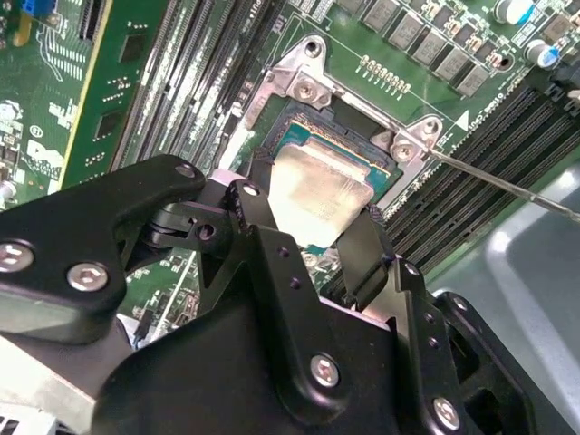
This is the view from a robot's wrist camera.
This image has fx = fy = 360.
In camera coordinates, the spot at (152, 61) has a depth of 12.9 cm.
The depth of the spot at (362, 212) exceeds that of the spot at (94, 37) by 3.2 cm.
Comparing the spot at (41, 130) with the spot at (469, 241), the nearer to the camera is the spot at (41, 130).
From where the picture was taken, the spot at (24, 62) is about 13.4 cm away.
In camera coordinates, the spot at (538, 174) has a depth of 15.3 cm.
